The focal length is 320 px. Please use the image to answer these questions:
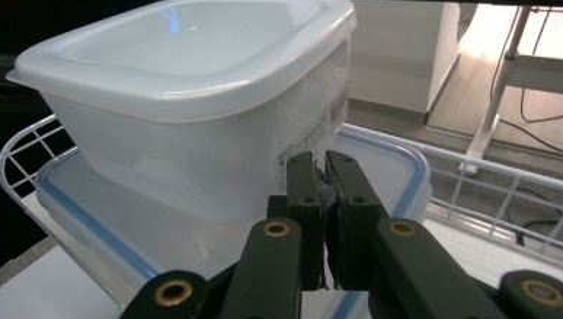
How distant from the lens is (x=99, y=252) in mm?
151

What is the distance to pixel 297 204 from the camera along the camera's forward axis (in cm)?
7.6

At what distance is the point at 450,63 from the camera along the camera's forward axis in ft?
5.738

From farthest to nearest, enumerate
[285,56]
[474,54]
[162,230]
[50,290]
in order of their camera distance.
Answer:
[474,54], [50,290], [162,230], [285,56]

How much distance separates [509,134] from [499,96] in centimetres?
24.0

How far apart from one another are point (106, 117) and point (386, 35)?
4.930 ft

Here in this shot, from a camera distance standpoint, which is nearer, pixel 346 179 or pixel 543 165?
pixel 346 179

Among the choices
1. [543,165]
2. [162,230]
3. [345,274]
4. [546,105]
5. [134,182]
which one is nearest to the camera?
[345,274]

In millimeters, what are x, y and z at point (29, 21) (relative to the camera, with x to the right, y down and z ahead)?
(-705, -388, 906)

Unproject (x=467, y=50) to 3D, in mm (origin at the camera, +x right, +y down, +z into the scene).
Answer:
(1292, -757, 2137)

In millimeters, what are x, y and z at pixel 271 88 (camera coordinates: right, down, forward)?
(-3, -21, 94)

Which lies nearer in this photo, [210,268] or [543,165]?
[210,268]

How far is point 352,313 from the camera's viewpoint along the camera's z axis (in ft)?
0.337

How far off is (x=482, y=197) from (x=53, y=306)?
1.563 meters

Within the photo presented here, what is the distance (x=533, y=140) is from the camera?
1428mm

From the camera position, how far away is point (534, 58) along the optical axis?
3.971 ft

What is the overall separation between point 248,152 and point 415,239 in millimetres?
66

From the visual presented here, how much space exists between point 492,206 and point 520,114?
0.546m

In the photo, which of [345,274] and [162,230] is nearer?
[345,274]

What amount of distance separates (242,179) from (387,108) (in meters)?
1.662

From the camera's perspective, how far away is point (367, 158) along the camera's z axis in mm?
162

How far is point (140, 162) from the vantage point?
0.149 m

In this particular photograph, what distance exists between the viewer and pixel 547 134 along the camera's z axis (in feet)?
4.718
